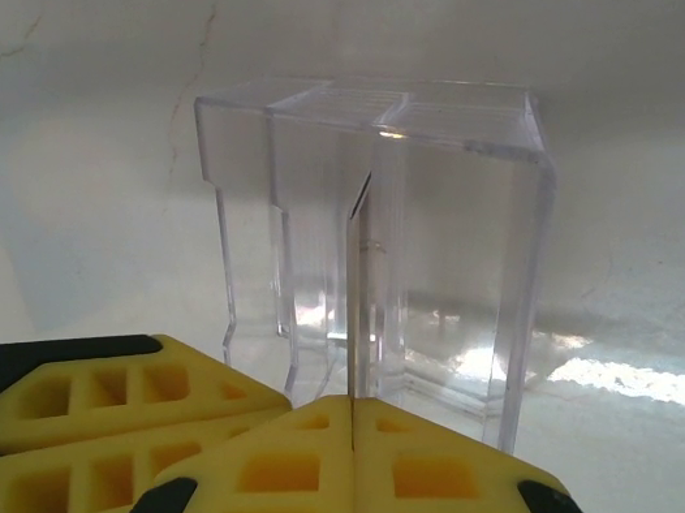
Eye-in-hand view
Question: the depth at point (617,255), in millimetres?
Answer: 131

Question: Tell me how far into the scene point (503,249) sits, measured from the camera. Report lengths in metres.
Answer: 0.143

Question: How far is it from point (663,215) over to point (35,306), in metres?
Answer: 0.410

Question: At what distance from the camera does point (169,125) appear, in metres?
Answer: 0.219

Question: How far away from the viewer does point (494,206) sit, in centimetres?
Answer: 13.9

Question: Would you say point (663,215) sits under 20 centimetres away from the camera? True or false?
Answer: True.

